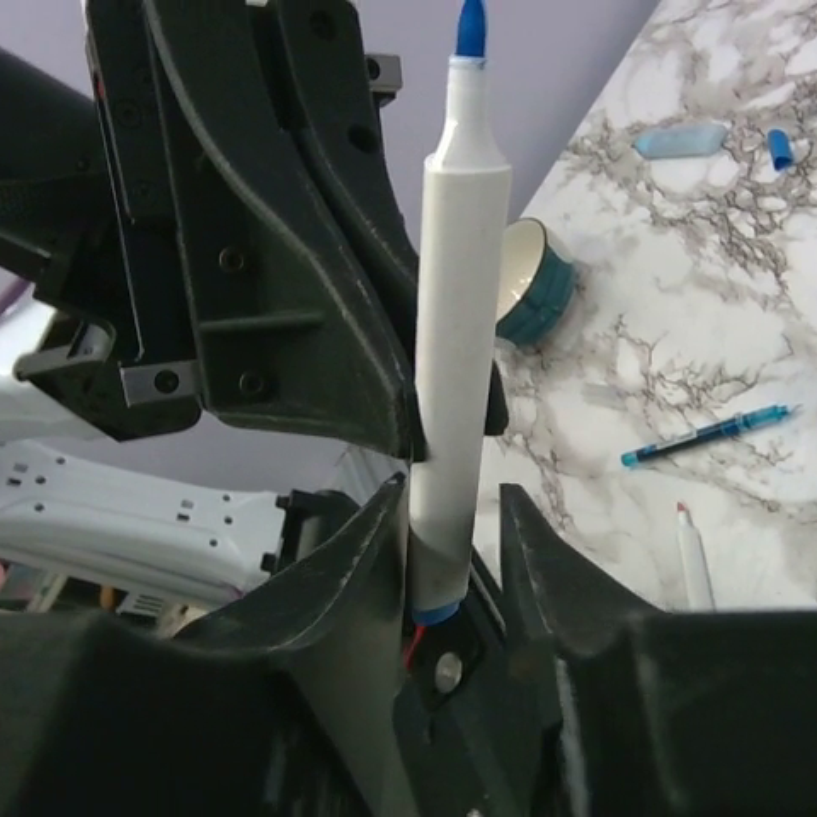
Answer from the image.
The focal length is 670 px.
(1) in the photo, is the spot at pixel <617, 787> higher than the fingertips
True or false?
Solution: False
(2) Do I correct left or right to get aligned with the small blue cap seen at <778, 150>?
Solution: Right
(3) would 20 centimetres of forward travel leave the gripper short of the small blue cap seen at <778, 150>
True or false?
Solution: True
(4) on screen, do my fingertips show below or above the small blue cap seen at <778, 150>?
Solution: Below
